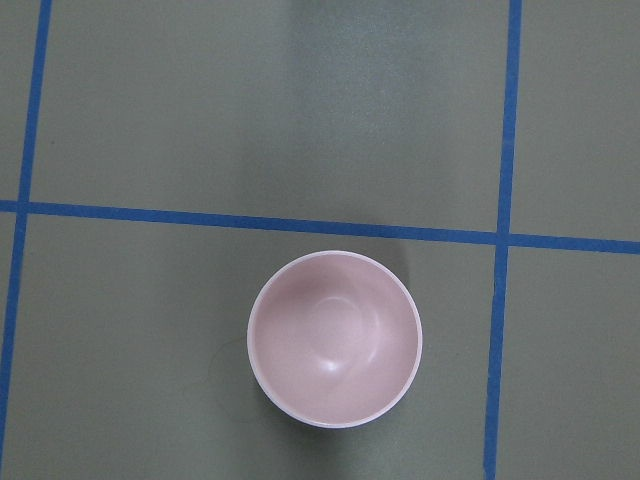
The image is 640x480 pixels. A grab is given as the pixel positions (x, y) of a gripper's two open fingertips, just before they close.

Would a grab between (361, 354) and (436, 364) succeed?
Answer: Yes

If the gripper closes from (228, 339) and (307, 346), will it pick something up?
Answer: Yes

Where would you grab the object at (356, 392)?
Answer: [[368, 334], [430, 340]]

